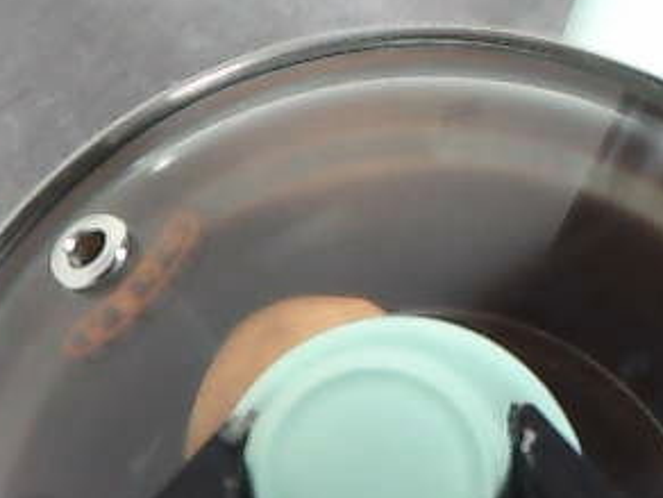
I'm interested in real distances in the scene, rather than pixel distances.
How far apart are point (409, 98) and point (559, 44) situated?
2.6cm

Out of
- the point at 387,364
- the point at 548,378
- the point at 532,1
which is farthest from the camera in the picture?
the point at 532,1

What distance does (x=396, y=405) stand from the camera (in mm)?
109

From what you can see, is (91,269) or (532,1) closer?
(91,269)

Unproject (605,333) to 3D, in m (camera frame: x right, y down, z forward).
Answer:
(0.043, 0.013, 0.161)

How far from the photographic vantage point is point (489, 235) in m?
0.165

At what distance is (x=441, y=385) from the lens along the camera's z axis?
110 mm

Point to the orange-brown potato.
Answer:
(269, 344)

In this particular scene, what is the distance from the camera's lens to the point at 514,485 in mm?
109

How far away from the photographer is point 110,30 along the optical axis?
1.211 ft

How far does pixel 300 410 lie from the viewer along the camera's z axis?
11.0 centimetres

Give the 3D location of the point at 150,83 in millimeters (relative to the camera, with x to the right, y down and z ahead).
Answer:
(-62, -58, 358)

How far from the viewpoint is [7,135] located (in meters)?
0.358

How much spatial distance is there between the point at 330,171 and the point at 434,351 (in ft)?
0.194

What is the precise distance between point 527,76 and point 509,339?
0.142 ft

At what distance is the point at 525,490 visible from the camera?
0.345ft

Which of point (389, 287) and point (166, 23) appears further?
point (166, 23)

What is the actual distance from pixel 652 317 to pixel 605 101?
0.116 ft
